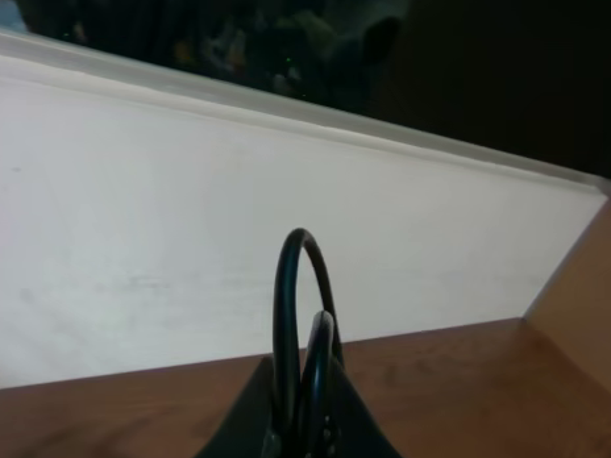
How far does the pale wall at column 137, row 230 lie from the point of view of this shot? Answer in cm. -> 44.3 centimetres.
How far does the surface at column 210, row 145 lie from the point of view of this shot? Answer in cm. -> 42.9 centimetres.
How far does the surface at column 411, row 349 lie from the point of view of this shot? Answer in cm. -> 81.6 centimetres.
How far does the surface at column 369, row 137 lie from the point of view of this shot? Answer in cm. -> 52.8 centimetres.
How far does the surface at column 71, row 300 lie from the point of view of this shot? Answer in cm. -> 45.1 centimetres.
